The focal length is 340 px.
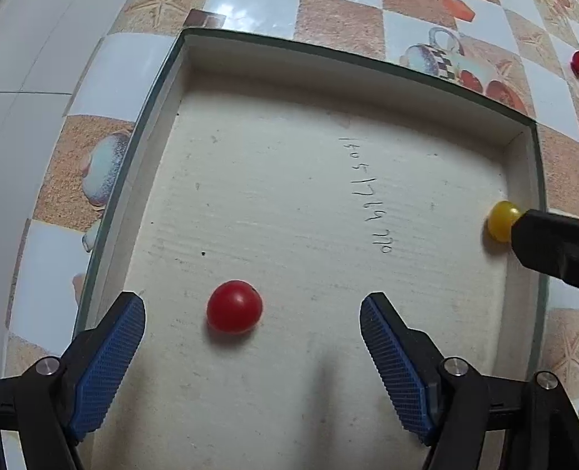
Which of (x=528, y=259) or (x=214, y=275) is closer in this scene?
(x=528, y=259)

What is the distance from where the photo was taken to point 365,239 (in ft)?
0.546

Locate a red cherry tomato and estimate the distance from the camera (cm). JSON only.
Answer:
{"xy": [235, 307], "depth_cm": 13.7}

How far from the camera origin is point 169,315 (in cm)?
15.2

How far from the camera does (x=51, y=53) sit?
0.787 m

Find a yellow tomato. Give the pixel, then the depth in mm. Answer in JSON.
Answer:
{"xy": [503, 219], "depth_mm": 162}

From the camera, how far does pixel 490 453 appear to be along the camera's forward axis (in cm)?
13.5

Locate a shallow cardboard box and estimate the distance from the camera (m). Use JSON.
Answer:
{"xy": [360, 65], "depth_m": 0.157}

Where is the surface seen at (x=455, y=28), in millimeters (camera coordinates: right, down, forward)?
(137, -156, 212)

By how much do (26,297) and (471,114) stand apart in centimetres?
27.0

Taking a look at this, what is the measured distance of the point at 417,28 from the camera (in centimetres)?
20.8

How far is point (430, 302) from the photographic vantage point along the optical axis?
6.45 inches

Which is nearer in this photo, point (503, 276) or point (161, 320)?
point (161, 320)

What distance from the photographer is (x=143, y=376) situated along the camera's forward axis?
0.144m

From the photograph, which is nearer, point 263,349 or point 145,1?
point 263,349

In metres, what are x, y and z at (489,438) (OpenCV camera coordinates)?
(0.113, 0.114, 0.142)

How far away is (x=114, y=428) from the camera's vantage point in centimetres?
13.7

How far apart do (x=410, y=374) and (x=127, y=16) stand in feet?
0.833

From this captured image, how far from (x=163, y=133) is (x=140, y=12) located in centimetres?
10.8

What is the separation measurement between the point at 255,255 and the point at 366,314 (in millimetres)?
64
